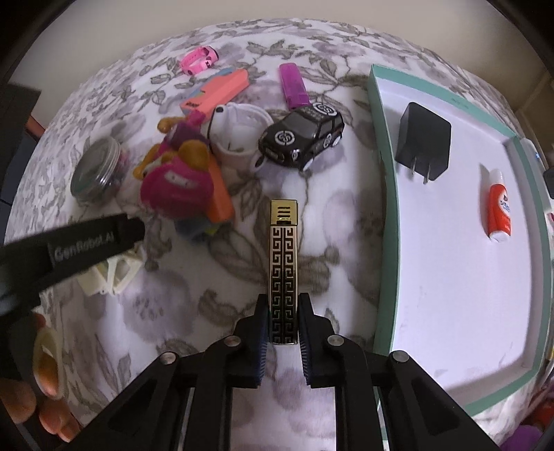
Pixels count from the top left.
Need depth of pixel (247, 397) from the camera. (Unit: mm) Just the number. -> 113
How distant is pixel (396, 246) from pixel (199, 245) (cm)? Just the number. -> 12.2
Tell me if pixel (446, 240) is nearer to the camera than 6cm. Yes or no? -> no
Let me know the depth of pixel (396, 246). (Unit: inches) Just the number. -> 3.9
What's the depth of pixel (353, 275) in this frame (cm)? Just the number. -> 12.7
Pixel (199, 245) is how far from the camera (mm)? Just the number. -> 139
